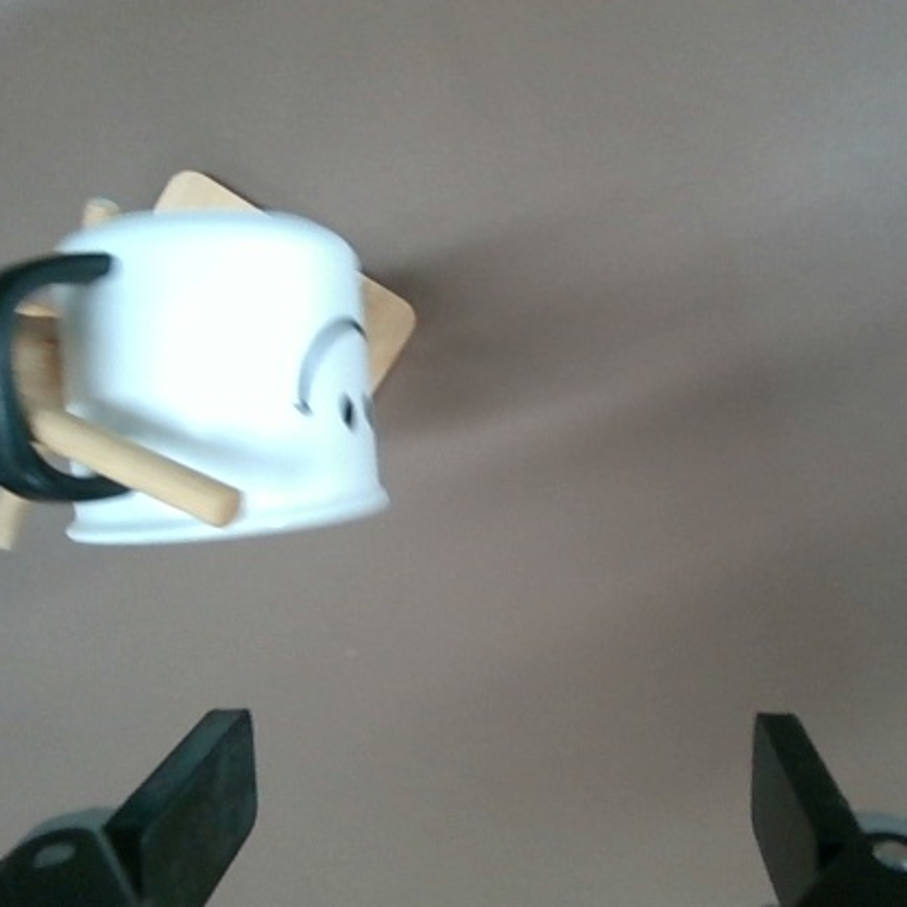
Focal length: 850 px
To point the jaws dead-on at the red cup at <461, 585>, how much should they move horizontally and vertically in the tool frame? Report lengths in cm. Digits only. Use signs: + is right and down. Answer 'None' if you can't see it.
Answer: None
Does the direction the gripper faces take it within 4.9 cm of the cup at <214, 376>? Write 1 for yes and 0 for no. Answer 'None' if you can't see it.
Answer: 0
